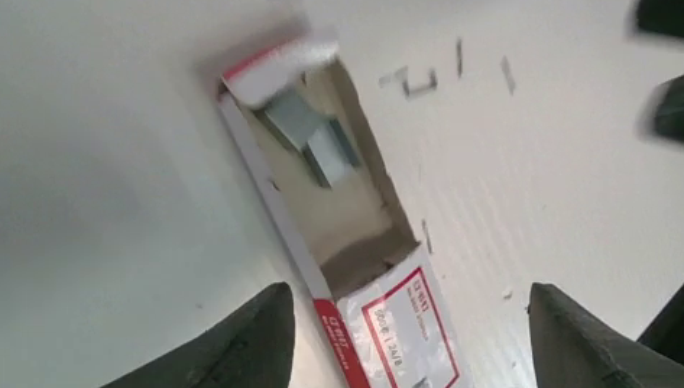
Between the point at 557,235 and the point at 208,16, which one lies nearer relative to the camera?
the point at 208,16

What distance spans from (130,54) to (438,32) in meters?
0.102

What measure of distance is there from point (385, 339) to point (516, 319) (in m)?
0.074

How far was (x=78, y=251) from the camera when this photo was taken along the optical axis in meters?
0.159

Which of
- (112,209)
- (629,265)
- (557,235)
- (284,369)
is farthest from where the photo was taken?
(629,265)

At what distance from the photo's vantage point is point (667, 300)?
0.955 feet

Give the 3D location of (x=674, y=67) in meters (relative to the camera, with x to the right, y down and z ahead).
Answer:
(0.164, -0.063, 0.292)

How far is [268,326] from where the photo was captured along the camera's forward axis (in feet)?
0.404

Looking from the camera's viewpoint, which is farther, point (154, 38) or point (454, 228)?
point (454, 228)

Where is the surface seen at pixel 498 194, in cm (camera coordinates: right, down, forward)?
(5.9, 0.0, 23.0)

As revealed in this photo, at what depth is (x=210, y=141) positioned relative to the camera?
0.175m

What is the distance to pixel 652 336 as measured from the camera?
28.8 cm

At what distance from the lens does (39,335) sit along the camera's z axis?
0.154 meters

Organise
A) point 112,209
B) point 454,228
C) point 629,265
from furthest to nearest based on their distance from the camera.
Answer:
point 629,265 → point 454,228 → point 112,209

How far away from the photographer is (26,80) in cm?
15.4

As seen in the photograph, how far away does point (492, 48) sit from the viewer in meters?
0.229

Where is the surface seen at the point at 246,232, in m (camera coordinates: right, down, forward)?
(-0.026, 0.011, 0.180)

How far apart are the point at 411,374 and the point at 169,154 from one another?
0.096 m

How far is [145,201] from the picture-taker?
0.167m

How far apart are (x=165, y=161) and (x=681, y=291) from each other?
26.5 centimetres

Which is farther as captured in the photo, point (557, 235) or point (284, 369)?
point (557, 235)

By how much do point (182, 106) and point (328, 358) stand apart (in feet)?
0.280

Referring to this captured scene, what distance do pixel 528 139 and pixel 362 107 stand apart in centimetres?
7.8
